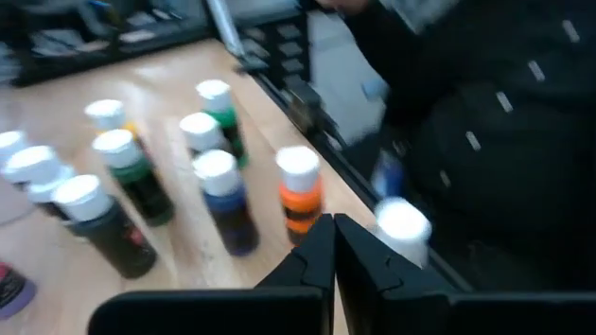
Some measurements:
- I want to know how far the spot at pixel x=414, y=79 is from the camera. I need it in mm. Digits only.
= 698
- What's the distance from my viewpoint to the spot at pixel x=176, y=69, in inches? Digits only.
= 23.1
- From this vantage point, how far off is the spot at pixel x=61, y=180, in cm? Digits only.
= 25.8
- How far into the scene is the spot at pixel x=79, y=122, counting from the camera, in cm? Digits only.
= 47.5
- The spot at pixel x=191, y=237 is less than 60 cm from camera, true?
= yep
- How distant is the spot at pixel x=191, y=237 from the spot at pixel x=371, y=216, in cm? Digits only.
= 17.7
